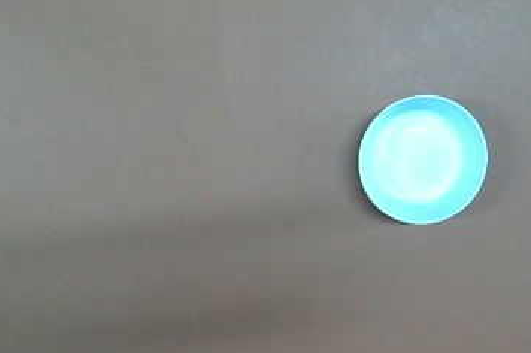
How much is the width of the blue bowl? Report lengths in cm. 12.1 cm
